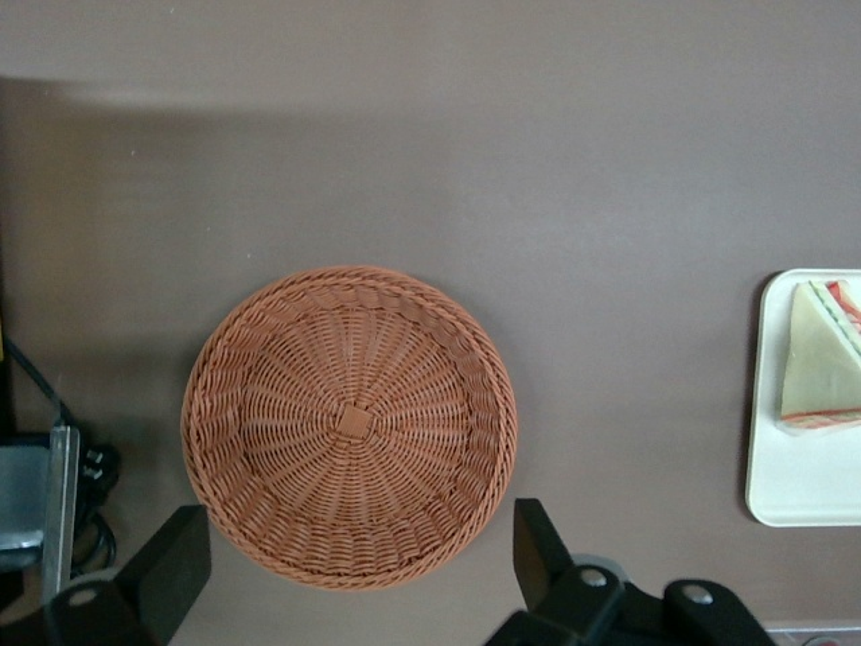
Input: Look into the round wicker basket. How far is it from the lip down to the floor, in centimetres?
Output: 4.3
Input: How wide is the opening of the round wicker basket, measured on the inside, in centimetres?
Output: 27.4
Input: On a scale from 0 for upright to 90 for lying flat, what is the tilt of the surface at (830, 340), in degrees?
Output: 71
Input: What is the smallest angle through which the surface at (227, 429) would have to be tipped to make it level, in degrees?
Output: 49
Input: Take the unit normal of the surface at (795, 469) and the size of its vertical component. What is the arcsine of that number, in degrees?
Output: 90
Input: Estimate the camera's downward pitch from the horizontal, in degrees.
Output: 84
